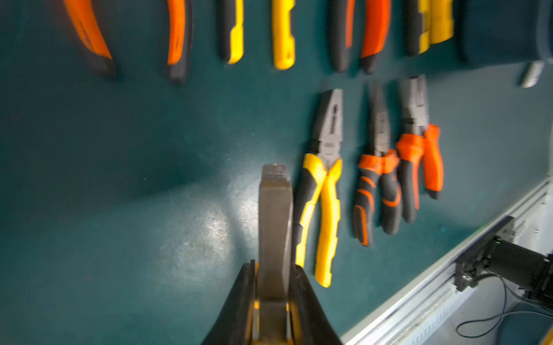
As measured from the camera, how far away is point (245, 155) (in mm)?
152

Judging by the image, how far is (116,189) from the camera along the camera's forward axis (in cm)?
12.1

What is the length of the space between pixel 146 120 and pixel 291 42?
0.352ft

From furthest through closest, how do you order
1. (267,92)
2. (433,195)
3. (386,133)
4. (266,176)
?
(433,195)
(386,133)
(267,92)
(266,176)

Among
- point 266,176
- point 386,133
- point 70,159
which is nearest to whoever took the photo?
point 266,176

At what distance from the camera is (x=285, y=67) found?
141 mm

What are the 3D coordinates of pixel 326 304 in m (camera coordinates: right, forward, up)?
(0.062, 0.225, -0.150)

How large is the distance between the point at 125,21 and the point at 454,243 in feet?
1.61

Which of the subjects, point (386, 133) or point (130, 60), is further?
point (386, 133)

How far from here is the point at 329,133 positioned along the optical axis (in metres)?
0.16

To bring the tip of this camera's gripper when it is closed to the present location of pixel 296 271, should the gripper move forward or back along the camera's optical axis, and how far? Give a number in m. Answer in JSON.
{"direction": "back", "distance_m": 0.018}

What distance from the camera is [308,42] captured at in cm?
15.6

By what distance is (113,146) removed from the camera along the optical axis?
0.383ft

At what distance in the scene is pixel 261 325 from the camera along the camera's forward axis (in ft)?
0.20

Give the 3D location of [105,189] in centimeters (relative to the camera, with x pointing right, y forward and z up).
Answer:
(-10.3, 11.9, -1.3)

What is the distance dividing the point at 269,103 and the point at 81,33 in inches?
4.21

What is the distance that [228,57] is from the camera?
123 mm

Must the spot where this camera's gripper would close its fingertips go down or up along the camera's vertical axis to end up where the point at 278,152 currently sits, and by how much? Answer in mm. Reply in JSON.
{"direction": "up", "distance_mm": 61}

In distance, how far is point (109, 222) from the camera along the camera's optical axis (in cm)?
12.3

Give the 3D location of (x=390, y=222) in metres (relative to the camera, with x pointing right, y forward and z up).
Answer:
(0.136, 0.225, -0.061)

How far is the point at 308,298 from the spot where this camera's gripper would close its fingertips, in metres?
0.04

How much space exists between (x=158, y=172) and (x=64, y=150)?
4.7 centimetres

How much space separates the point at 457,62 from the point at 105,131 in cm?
37.0

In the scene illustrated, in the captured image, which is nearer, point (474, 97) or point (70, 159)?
point (70, 159)

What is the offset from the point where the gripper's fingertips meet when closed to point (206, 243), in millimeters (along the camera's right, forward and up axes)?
(-53, 56, -6)

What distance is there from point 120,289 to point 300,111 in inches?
7.12

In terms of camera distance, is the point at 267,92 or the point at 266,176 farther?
the point at 267,92
